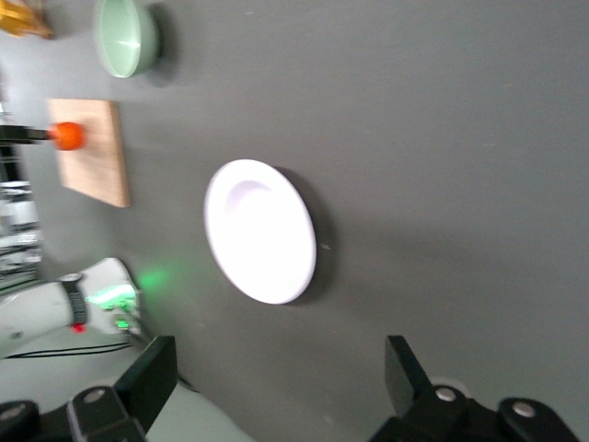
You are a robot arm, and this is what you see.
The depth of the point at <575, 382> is 33 centimetres.
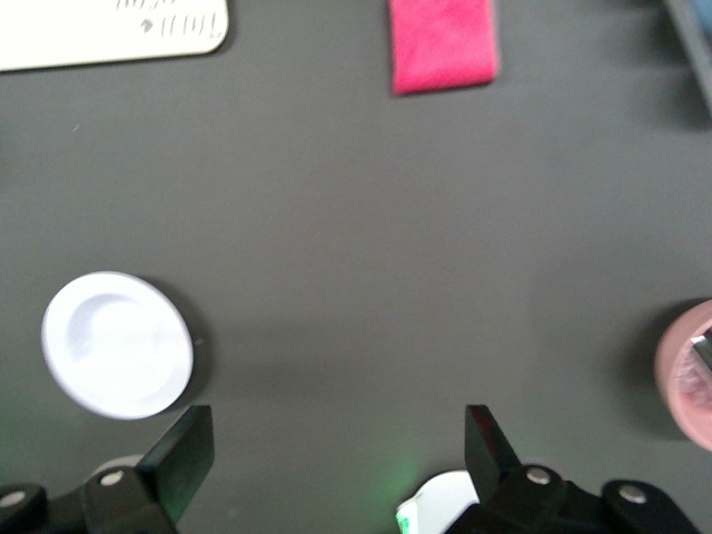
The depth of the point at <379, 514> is 65 centimetres.
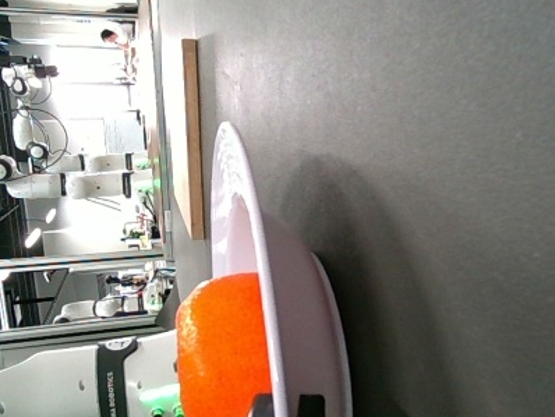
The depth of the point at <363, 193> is 18 centimetres.
